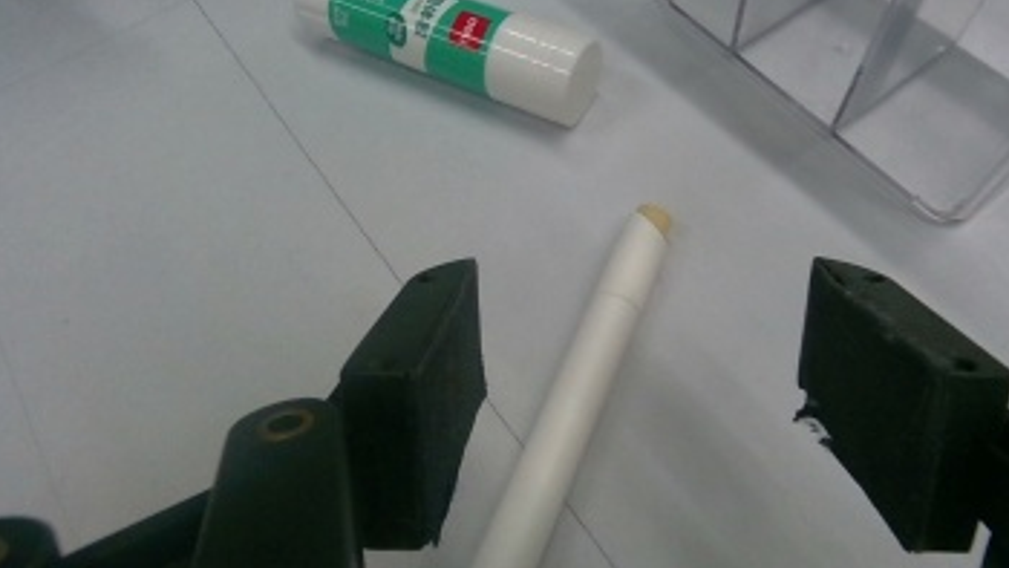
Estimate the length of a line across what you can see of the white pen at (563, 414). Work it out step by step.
True span ≈ 1.2 cm
Edges: (543, 405), (593, 428)
Apparent span = √((593 - 543)² + (428 - 405)²) = 55 px
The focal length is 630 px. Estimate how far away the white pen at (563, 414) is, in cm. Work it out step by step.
Depth = focal length × true span / apparent span = 630 × 1.2 / 55 = 13.7 cm
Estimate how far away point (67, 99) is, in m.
0.201
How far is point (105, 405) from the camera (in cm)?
15.5
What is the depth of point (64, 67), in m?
0.208
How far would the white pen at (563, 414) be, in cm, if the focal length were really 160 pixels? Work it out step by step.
Depth = focal length × true span / apparent span = 160 × 1.2 / 55 = 3.5 cm
